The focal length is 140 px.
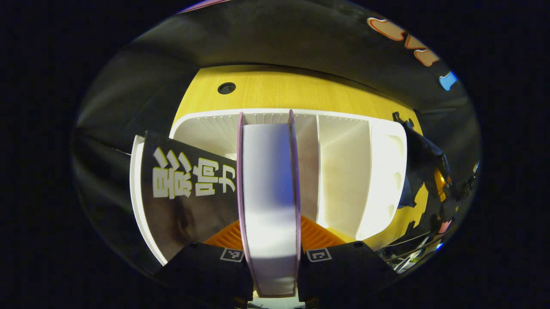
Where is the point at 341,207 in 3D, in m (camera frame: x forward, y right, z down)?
(0.236, 0.133, 0.115)

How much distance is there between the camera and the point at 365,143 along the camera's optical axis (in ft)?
0.561

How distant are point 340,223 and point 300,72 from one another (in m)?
0.529

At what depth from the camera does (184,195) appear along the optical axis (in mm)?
101

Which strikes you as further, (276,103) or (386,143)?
(276,103)

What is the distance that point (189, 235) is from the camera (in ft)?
0.298

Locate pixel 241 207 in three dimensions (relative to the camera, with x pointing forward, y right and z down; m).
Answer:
(0.078, -0.021, 0.036)

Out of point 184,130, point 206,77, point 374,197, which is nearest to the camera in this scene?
point 184,130

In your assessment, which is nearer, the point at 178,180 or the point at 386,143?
the point at 178,180

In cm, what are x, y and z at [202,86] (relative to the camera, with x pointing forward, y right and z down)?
(35.2, -24.2, -26.6)

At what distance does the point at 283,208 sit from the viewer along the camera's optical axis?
80 mm

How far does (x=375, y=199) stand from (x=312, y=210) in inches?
4.58

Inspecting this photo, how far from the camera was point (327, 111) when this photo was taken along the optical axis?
0.511 feet

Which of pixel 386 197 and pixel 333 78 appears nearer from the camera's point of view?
pixel 386 197

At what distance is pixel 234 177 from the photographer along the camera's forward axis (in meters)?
0.214

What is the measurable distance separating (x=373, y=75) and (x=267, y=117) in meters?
0.438

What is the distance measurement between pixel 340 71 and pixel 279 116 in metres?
0.368

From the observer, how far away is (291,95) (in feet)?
1.240

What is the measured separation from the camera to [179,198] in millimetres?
94

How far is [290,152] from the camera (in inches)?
3.53

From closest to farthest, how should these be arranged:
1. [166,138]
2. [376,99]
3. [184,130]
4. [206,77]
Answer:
[166,138], [184,130], [206,77], [376,99]

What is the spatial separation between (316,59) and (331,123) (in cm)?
27.8

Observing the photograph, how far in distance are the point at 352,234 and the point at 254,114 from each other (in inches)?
10.37
